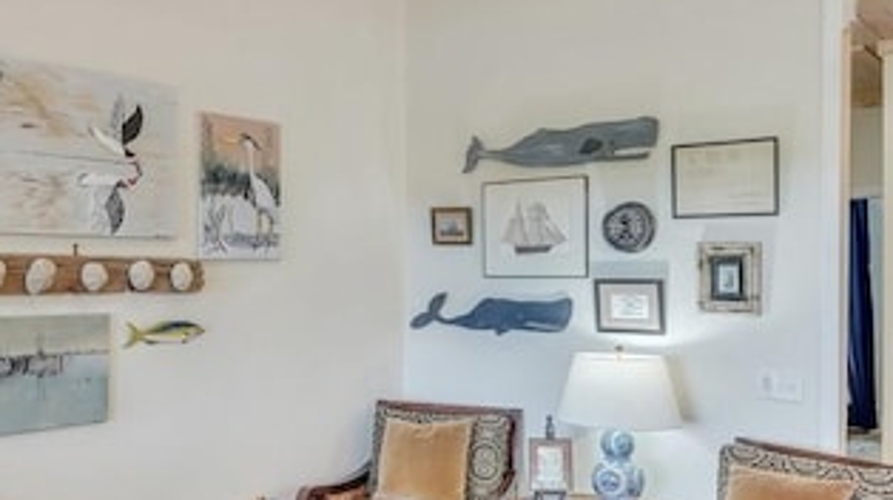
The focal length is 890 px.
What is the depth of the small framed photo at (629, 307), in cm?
385.5
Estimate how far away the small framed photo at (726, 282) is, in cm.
357.8
